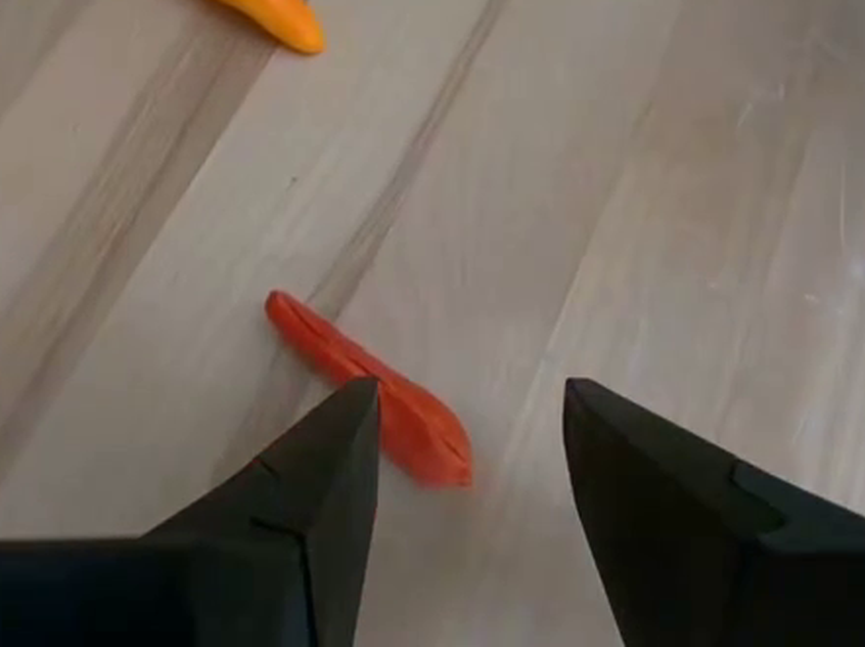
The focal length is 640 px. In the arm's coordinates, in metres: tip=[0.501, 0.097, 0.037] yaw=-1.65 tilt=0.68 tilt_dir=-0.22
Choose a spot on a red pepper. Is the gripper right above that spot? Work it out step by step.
Red pepper: at (421, 431)
Going straight down, the gripper lands at: (447, 424)
Gap right in the picture ≈ -0.006 m
Gap up in the picture ≈ -0.001 m
Picture right, in the arm's axes = (cos(yaw), sin(yaw)) = (cos(-1.65), sin(-1.65)) = (-0.079, -0.997)
Picture up, in the arm's axes = (-sin(yaw), cos(yaw)) = (0.997, -0.079)
Move = gap right · picture right + gap up · picture up = -0.006 · (-0.079, -0.997) + (-0.001) · (0.997, -0.079) = (-0.001, 0.006) m
Target = tip + move = (0.501, 0.097) + (-0.001, 0.006) = (0.500, 0.103) m
Length of the move = √((-0.001)² + 0.006²) = 0.006 m
Lined up (within 0.02 m)? 0.006 < 0.02, so yes
